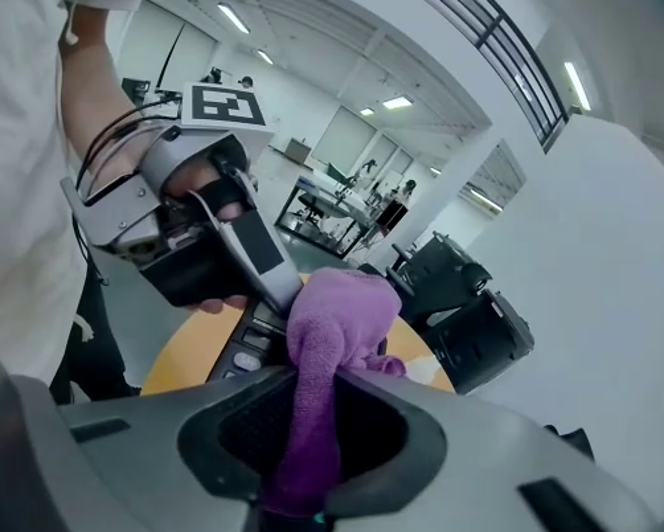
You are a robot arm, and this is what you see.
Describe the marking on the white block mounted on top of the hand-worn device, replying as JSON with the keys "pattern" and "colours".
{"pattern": "square fiducial marker", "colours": ["black", "white"]}

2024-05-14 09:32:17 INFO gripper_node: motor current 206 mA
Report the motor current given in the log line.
206 mA

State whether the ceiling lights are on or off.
On

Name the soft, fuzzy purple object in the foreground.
A cloth

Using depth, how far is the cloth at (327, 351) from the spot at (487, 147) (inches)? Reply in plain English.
Measured point to point, the cloth at (327, 351) and the spot at (487, 147) are 107.2 inches apart.

